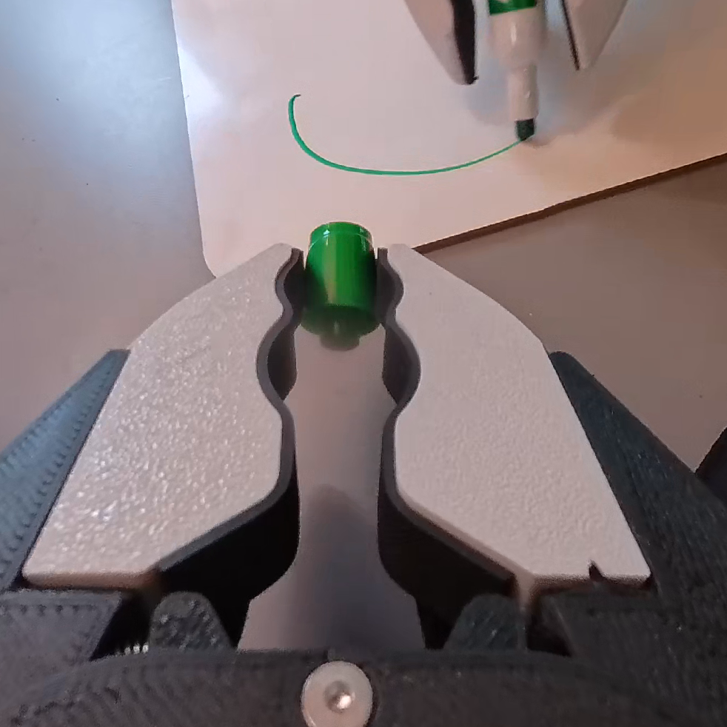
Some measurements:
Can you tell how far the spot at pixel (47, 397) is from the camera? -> 18.5 cm
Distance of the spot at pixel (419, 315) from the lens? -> 10.3 cm
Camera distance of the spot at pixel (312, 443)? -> 16.7 cm
